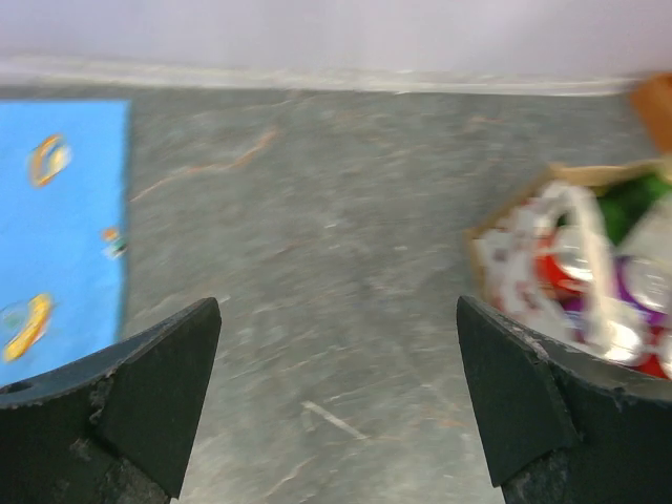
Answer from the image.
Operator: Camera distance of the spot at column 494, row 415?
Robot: Approximately 11.2 centimeters
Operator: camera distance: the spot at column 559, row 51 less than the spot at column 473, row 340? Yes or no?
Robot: No
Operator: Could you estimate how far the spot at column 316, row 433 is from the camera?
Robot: Approximately 35.8 centimeters
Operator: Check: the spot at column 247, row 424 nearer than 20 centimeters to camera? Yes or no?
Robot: No
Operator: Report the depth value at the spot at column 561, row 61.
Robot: Approximately 54.8 centimeters
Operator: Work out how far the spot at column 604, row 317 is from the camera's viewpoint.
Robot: Approximately 28.3 centimeters
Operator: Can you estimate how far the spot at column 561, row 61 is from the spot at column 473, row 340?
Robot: Approximately 56.7 centimeters
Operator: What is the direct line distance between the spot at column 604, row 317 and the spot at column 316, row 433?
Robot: Approximately 24.6 centimeters
